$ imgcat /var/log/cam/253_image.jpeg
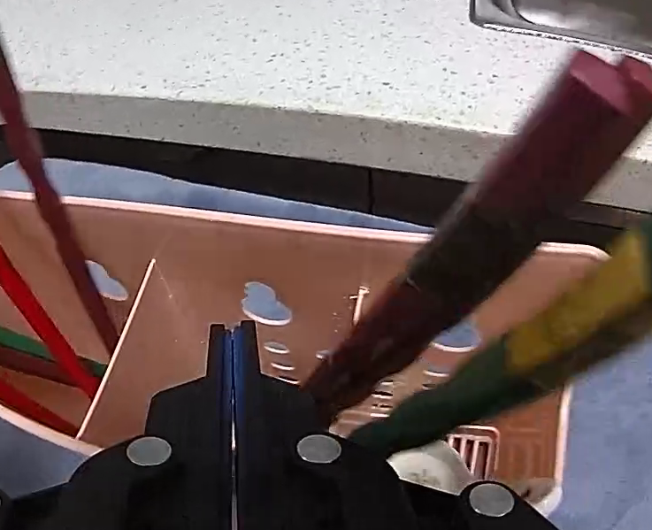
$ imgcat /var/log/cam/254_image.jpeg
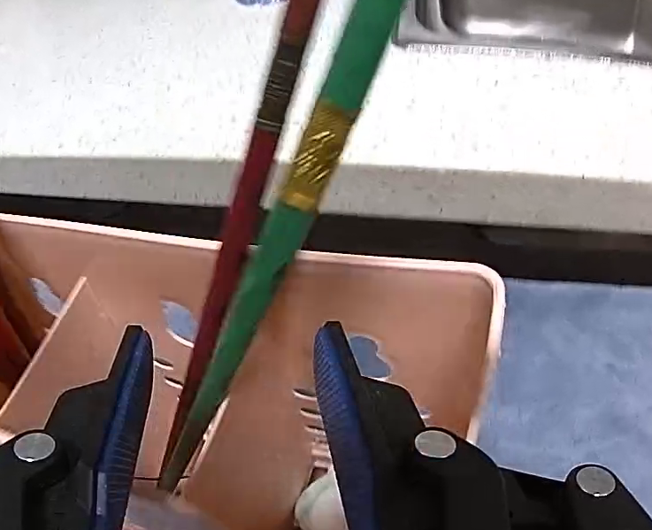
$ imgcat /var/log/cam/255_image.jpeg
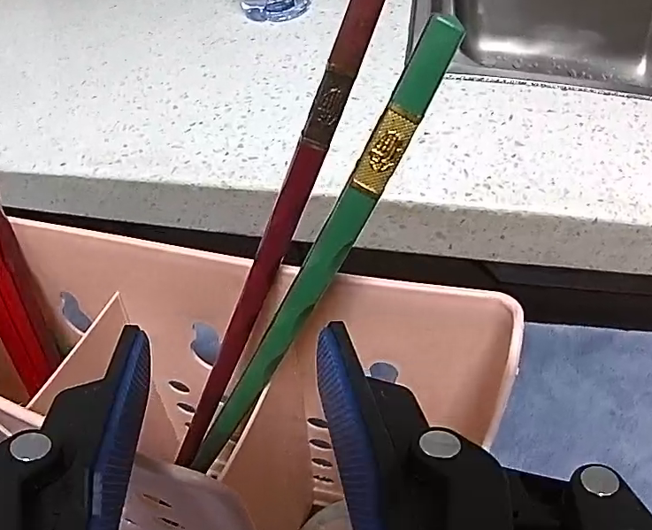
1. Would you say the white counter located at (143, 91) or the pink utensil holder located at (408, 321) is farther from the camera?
white counter
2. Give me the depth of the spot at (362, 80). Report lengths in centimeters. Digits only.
33.4
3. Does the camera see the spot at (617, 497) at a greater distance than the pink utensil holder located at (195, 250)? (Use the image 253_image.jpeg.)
yes
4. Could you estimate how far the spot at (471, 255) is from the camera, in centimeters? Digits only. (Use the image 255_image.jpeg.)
28.7
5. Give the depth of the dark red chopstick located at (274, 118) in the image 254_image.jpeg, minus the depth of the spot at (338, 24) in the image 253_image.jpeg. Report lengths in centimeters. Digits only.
-24.1
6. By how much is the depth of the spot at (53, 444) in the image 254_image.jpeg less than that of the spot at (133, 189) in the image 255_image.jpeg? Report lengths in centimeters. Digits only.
22.9
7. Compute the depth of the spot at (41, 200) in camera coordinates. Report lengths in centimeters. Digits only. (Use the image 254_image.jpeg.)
35.3
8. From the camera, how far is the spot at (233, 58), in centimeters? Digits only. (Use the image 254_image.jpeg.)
35.5
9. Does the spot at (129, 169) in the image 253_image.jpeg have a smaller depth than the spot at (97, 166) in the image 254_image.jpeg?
no
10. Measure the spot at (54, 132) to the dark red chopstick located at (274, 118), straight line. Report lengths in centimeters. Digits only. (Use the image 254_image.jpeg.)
28.1
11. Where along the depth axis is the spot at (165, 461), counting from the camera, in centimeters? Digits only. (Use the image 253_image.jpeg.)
7.6
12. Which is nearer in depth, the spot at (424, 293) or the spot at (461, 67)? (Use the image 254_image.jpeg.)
spot at (424, 293)
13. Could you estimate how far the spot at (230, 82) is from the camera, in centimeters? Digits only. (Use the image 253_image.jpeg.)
32.2
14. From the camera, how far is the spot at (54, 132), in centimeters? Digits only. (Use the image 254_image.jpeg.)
32.8
